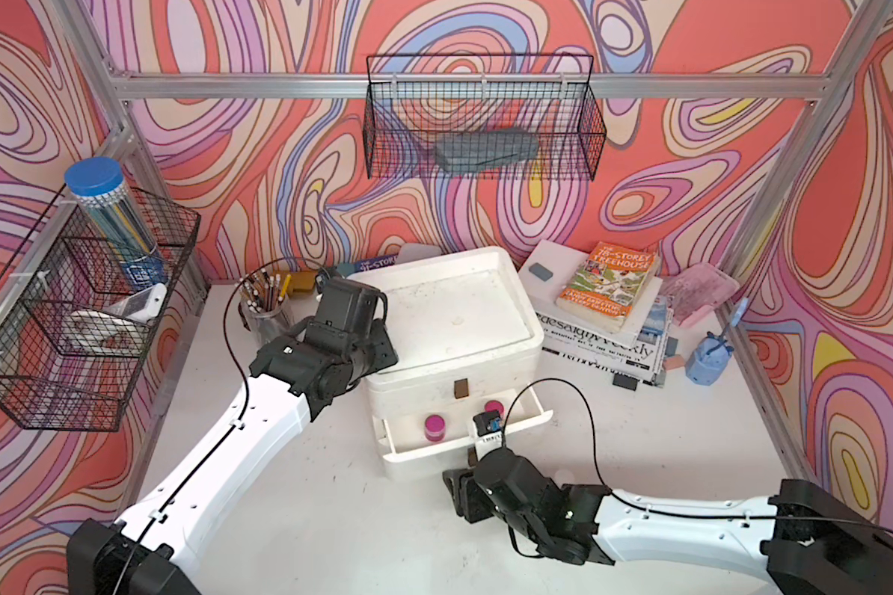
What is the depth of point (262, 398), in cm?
51.6
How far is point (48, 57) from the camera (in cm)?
78.6
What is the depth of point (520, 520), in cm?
66.8
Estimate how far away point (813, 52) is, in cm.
89.3
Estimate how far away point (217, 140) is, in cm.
99.8
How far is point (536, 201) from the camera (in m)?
1.121
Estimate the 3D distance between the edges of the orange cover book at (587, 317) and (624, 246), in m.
0.199
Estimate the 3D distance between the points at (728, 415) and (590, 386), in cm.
26.0
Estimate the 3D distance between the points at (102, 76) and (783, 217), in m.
1.233
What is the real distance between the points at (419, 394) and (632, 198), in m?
0.637
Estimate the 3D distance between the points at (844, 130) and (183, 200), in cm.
119.0
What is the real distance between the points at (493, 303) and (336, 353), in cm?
34.9
